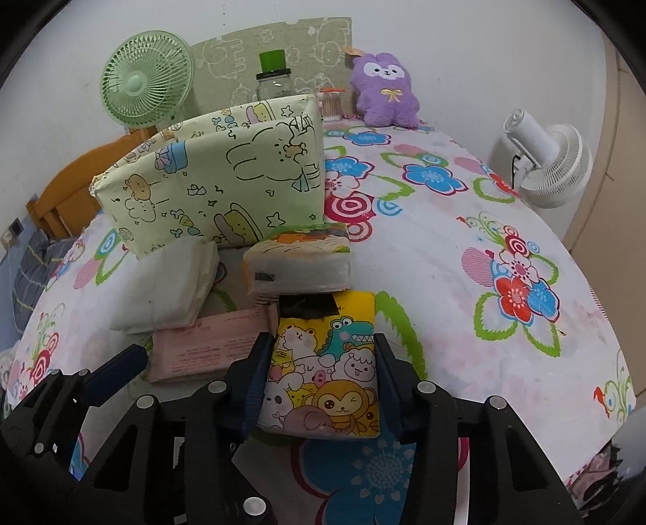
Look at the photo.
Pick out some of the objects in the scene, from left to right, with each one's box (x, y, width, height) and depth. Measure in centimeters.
1. light green cartoon storage box: [90, 95, 235, 162]; 14.7 cm
2. pink tissue pack: [148, 305, 129, 77]; 12.8 cm
3. glass jar: [256, 68, 40, 33]; 36.9 cm
4. purple plush toy: [350, 53, 69, 75]; 38.9 cm

